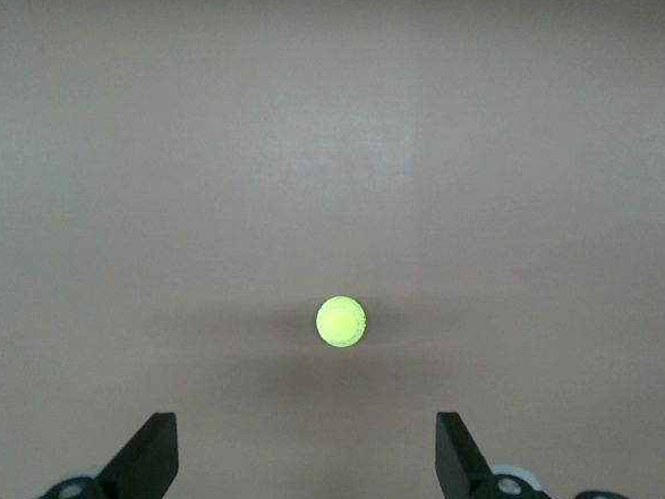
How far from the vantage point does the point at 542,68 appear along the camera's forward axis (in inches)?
22.70

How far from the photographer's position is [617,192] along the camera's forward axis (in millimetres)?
587

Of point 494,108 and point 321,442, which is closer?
point 494,108

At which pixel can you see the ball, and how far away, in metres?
(341, 320), 0.561 metres

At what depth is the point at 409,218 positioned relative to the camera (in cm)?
59.5

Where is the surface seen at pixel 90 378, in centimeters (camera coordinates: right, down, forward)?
(-34.3, 18.2, 61.8)

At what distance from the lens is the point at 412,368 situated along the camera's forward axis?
609 millimetres

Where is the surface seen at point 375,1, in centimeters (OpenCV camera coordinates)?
(5.7, -32.5, 57.4)

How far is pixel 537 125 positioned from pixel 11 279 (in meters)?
0.751

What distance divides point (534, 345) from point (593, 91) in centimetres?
35.0

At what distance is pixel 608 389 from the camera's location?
23.85 inches

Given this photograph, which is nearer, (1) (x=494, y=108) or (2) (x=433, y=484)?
(1) (x=494, y=108)

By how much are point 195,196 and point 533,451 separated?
592 millimetres

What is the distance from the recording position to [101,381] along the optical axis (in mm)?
618

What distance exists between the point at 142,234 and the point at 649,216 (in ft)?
2.272

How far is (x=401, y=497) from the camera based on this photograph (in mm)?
622

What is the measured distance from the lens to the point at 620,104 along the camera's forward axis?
1.897 feet
